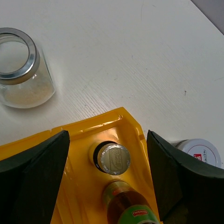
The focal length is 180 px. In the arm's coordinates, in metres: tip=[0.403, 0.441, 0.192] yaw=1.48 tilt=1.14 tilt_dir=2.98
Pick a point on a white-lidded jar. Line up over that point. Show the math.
White-lidded jar: at (201, 151)
Spot straight below the gripper: (100, 142)
Error right in the image ≈ 0.134 m
Error up in the image ≈ -0.008 m
Image right, in the arm's axes = (cos(yaw), sin(yaw)) = (cos(1.48), sin(1.48)) = (0.091, 0.996)
Image up, in the arm's axes = (-sin(yaw), cos(yaw)) = (-0.996, 0.091)
Move = error right × image right + error up × image up = 0.134 × (0.091, 0.996) + (-0.008) × (-0.996, 0.091) = (0.020, 0.133) m
Goal = tip + move = (0.403, 0.441) + (0.020, 0.133) = (0.423, 0.574) m
Length of the move = √(0.020² + 0.133²) = 0.134 m
Lined up already (within 0.02 m)? 0.134 ≥ 0.02, so no
